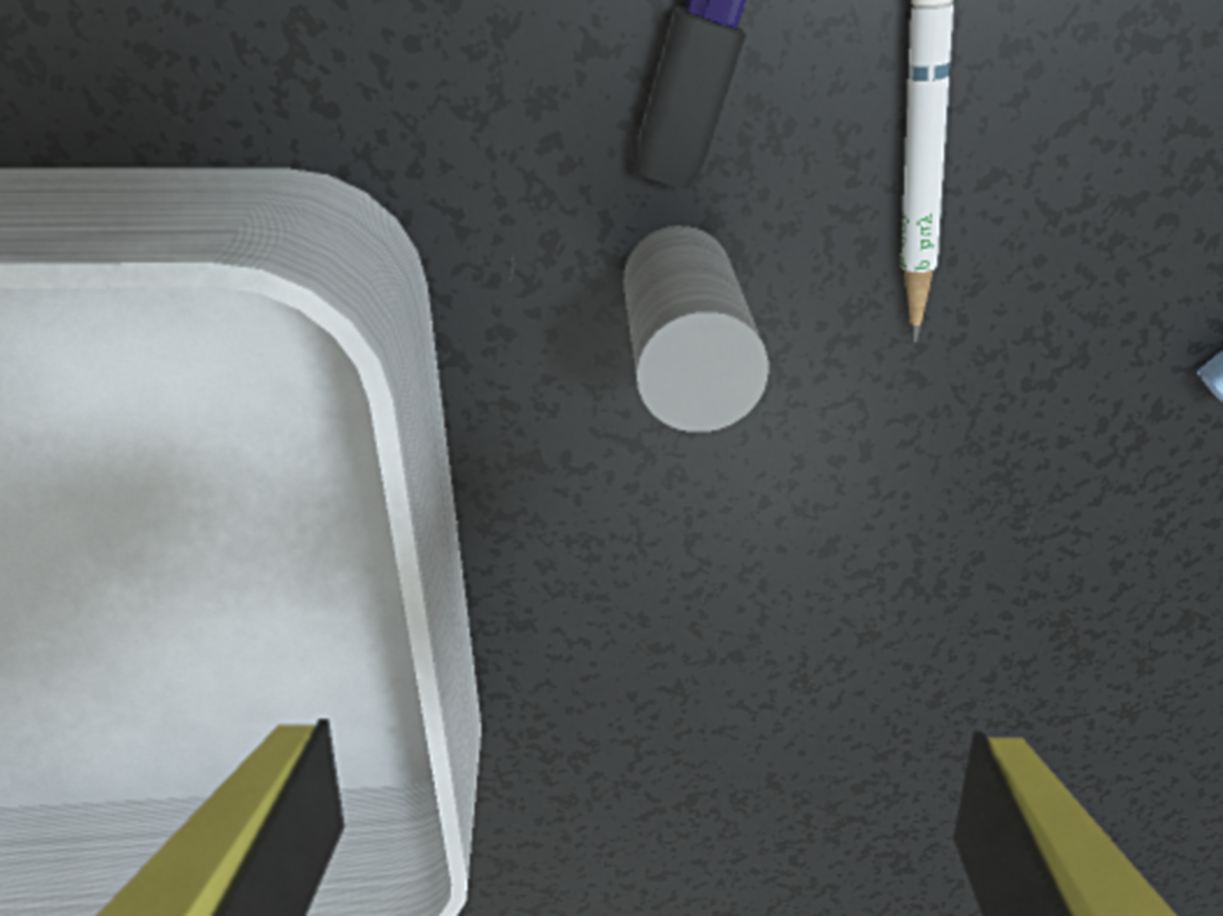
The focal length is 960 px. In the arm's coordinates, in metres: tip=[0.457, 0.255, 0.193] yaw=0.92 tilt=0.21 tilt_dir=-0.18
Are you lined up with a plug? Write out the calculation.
Plug: pixel (694, 75)
Spot straight below the gripper: (602, 278)
Offset right in the picture ≈ 0.021 m
Offset up in the picture ≈ 0.052 m
Picture right, in the arm's axes = (cos(yaw), sin(yaw)) = (cos(0.92), sin(0.92)) = (0.606, 0.796)
Picture up, in the arm's axes = (-sin(yaw), cos(yaw)) = (-0.796, 0.606)
Move = offset right * picture right + offset up * picture up = 0.021 * (0.606, 0.796) + 0.052 * (-0.796, 0.606) = (-0.029, 0.048) m
Target = tip + move = (0.457, 0.255) + (-0.029, 0.048) = (0.428, 0.303) m
Length of the move = sqrt((-0.029)^2 + 0.048^2) = 0.056 m
Lined up (within 0.02 m)? 0.056 >= 0.02, so no
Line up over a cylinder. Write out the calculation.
Cylinder: pixel (691, 331)
Spot straight below the gripper: (602, 278)
Offset right in the picture ≈ 0.017 m
Offset up in the picture ≈ 0.009 m, ignoring height (the point only appears below the landing spot because of the viewpoint)
Picture right, in the arm's axes = (cos(yaw), sin(yaw)) = (cos(0.92), sin(0.92)) = (0.606, 0.796)
Picture up, in the arm's axes = (-sin(yaw), cos(yaw)) = (-0.796, 0.606)
Move = offset right * picture right + offset up * picture up = 0.017 * (0.606, 0.796) + 0.009 * (-0.796, 0.606) = (0.003, 0.019) m
Target = tip + move = (0.457, 0.255) + (0.003, 0.019) = (0.460, 0.274) m
Length of the move = sqrt(0.003^2 + 0.019^2) = 0.019 m
Lined up to begin with (within 0.02 m)? 0.019 < 0.02, so yes
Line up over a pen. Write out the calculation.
Pen: pixel (926, 129)
Spot straight below the gripper: (602, 278)
Offset right in the picture ≈ 0.078 m
Offset up in the picture ≈ 0.040 m
Picture right, in the arm's axes = (cos(yaw), sin(yaw)) = (cos(0.92), sin(0.92)) = (0.606, 0.796)
Picture up, in the arm's axes = (-sin(yaw), cos(yaw)) = (-0.796, 0.606)
Move = offset right * picture right + offset up * picture up = 0.078 * (0.606, 0.796) + 0.040 * (-0.796, 0.606) = (0.015, 0.086) m
Target = tip + move = (0.457, 0.255) + (0.015, 0.086) = (0.472, 0.341) m
Length of the move = sqrt(0.015^2 + 0.086^2) = 0.087 m
Lined up to begin with (within 0.02 m)? 0.087 >= 0.02, so no
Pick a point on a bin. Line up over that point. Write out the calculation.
Bin: pixel (182, 545)
Spot straight below the gripper: (602, 278)
Offset right in the picture ≈ -0.127 m
Offset up in the picture ≈ -0.081 m
Picture right, in the arm's axes = (cos(yaw), sin(yaw)) = (cos(0.92), sin(0.92)) = (0.606, 0.796)
Picture up, in the arm's axes = (-sin(yaw), cos(yaw)) = (-0.796, 0.606)
Move = offset right * picture right + offset up * picture up = -0.127 * (0.606, 0.796) + (-0.081) * (-0.796, 0.606) = (-0.012, -0.150) m
Target = tip + move = (0.457, 0.255) + (-0.012, -0.150) = (0.445, 0.105) m
Length of the move = sqrt((-0.012)^2 + (-0.150)^2) = 0.150 m
Lined up to begin with (within 0.02 m)? 0.150 >= 0.02, so no
